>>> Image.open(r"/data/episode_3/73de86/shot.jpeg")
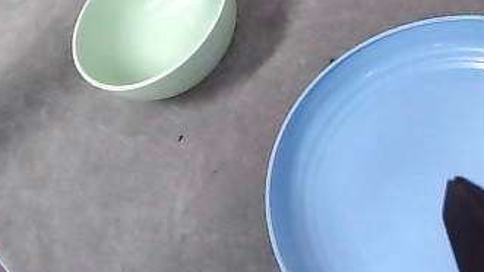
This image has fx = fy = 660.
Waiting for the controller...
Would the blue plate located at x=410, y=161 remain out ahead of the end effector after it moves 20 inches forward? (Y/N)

N

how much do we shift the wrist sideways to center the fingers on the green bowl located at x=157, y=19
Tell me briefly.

About 1.5 inches to the left.

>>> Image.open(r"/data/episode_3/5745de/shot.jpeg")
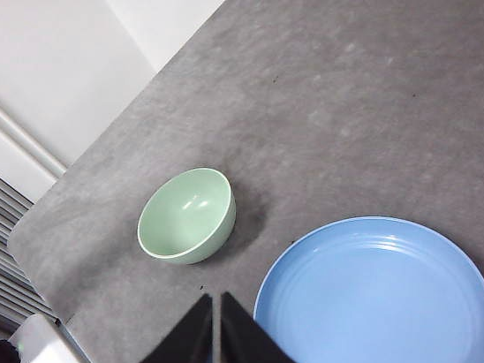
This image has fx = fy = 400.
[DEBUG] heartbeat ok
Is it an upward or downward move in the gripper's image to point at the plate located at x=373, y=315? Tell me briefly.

Down, toward the plate located at x=373, y=315.

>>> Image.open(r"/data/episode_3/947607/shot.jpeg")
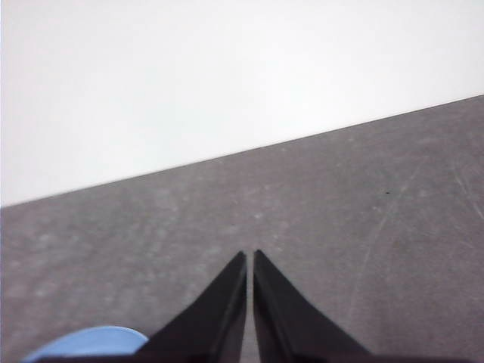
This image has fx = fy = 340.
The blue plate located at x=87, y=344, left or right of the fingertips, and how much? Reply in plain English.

For the blue plate located at x=87, y=344: 6.4 inches to the left.

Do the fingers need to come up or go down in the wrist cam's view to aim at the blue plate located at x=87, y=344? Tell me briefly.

Down.

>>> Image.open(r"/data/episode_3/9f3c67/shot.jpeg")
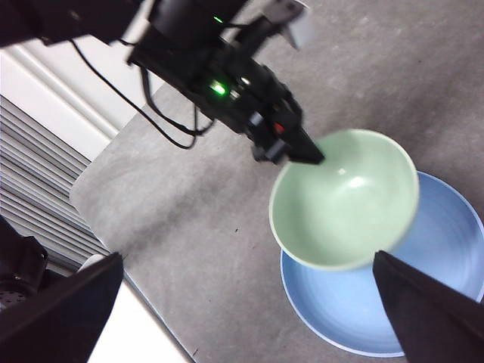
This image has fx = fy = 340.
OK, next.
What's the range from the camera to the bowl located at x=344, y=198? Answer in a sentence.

It's about 13.9 inches away.

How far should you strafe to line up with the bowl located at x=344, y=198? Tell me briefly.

3.9 inches to the right or so.

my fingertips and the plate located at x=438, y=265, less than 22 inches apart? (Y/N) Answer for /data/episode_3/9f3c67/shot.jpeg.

Y

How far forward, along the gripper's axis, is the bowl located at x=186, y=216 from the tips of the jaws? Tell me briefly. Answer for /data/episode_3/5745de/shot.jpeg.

16.3 inches along the approach axis.

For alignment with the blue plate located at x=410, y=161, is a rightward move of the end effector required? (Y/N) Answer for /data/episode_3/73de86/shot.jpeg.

Y

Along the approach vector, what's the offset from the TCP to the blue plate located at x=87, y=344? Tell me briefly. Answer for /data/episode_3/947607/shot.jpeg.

6.3 inches ahead.

